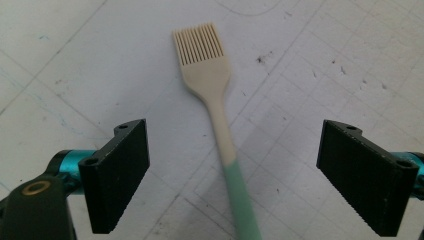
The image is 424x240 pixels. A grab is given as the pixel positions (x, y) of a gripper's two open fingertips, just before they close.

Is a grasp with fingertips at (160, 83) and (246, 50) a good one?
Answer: Yes

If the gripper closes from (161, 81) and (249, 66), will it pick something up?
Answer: Yes

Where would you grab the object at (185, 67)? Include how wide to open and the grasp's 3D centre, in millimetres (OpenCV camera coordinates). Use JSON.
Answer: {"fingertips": [[167, 81], [243, 60]], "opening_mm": 54, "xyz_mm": [-4, -33, 147]}

